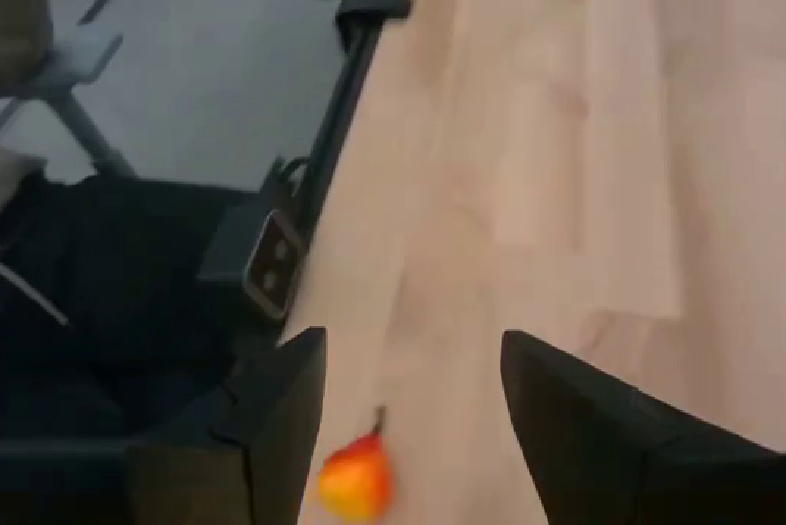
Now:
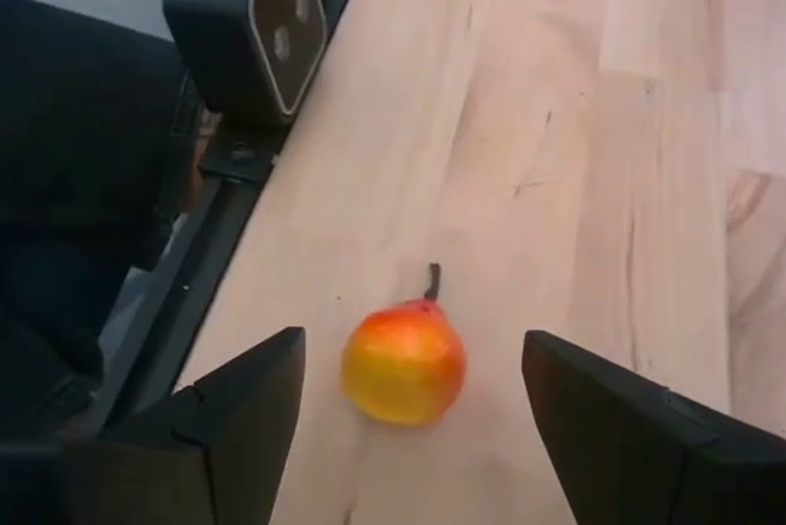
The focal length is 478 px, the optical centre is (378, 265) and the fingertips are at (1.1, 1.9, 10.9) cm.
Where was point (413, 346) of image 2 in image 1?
[356, 475]
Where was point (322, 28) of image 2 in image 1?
[298, 252]
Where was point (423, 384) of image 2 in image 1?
[366, 498]
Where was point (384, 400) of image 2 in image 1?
[345, 509]
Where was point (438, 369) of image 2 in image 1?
[373, 488]
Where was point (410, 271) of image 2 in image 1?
[364, 413]
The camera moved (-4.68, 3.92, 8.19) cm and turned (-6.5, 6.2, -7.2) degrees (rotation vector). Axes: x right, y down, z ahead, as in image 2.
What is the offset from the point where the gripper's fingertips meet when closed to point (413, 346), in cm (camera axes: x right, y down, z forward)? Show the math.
In image 1: (356, 475)
Lens distortion: small
Corrected for the turn = (356, 475) rotated by (6.5, -6.2, 7.2) degrees = (284, 408)
Disparity in x = 284 - 413 = -129 px
Pixels from centre = 284 - 378 = -94 px
Depth = (focal length · move right - pixels from centre · move ahead) / disparity = (478 · (-4.68) - (-94) · 8.19) / (-129) = (-2237.04 - (-769.86)) / (-129) = -1467.18 / (-129) = 11.4 cm
Right of the camera = (x - centre x) · depth / focal length = (413 - 378) · 11.4 / 478 = 0.8 cm
Down from the camera = (y - centre y) · depth / focal length = (346 - 265) · 11.4 / 478 = 1.9 cm
From the fingertips = (right, down, depth) - fingertips = (0.8, 1.9, 11.4) - (1.1, 1.9, 10.9) = (-0.3, 0.0, 0.5) cm
Between the fingers? yes
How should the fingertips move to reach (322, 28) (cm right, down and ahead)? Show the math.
In image 1: (298, 252)
Lens distortion: small
Corrected for the turn = (298, 252) rotated by (6.5, -6.2, 7.2) degrees = (248, 183)
Disparity in y = 183 - 28 = 155 px
Pixels from centre = 183 - 265 = -82 px
Depth = (focal length · move down - pixels from centre · move ahead) / disparity = (478 · 3.92 - (-82) · 8.19) / 155 = (1873.76 - (-671.58)) / 155 = 2545.34 / 155 = 16.4 cm
Right of the camera = (x - centre x) · depth / focal length = (322 - 378) · 16.4 / 478 = -1.9 cm
Down from the camera = (y - centre y) · depth / focal length = (28 - 265) · 16.4 / 478 = -8.1 cm
From the fingertips = (right, down, depth) - fingertips = (-1.9, -8.1, 16.4) - (1.1, 1.9, 10.9) = (-3.0, -10.0, 5.5) cm
Between the fingers? no
